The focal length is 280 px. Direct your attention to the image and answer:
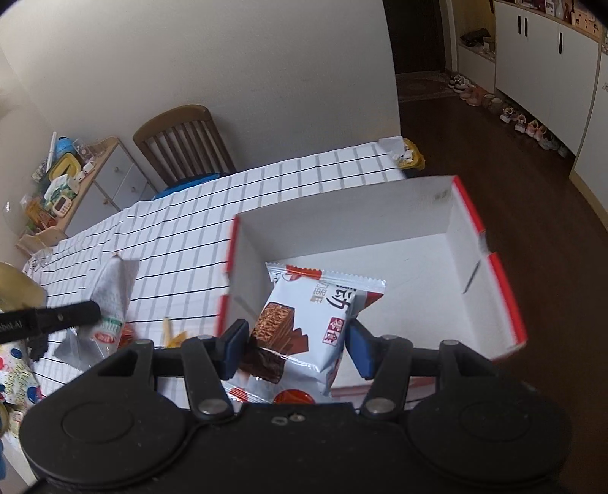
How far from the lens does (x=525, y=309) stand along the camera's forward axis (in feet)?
2.889

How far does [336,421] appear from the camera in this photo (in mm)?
53

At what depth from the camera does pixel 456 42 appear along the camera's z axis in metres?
1.753

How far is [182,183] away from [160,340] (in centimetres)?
105.5

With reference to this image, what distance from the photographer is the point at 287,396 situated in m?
0.121

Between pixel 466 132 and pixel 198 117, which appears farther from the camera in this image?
pixel 466 132

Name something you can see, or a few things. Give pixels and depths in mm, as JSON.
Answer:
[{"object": "box", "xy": [436, 235], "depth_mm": 368}, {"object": "white wafer packet", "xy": [307, 322], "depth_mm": 134}]

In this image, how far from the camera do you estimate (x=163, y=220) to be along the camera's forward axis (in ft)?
1.883

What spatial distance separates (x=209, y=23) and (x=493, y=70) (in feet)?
7.037

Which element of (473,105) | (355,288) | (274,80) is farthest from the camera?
(473,105)

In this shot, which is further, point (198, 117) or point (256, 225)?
point (198, 117)

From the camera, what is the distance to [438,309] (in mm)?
314

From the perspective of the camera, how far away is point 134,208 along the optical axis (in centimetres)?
62.5

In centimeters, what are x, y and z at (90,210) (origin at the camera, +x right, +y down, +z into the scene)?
(-80.5, -18.8, 86.7)

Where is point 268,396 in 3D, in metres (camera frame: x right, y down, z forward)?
(-0.014, 0.065, 0.124)

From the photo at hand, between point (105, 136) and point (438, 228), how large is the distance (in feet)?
4.691

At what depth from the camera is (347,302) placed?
13.9 centimetres

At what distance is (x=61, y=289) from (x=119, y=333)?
639 mm
